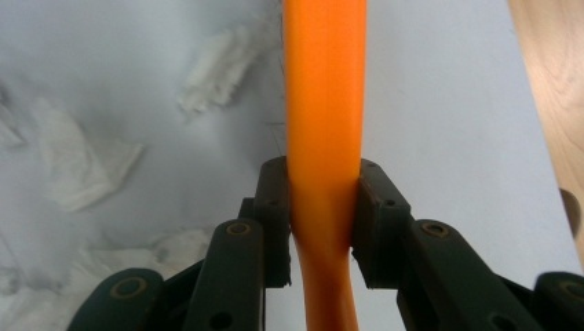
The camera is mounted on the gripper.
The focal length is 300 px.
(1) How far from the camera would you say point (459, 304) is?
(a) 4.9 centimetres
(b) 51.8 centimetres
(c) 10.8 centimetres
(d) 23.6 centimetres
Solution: a
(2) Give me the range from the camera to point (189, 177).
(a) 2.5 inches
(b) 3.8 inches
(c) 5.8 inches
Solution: c
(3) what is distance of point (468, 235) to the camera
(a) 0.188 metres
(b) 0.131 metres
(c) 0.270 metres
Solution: a
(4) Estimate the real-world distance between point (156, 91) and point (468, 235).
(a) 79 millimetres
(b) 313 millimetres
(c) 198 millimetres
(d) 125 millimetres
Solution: c
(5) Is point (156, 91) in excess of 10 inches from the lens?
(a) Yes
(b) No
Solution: b
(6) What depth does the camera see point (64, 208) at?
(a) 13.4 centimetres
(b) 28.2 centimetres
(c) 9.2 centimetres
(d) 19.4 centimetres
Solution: a
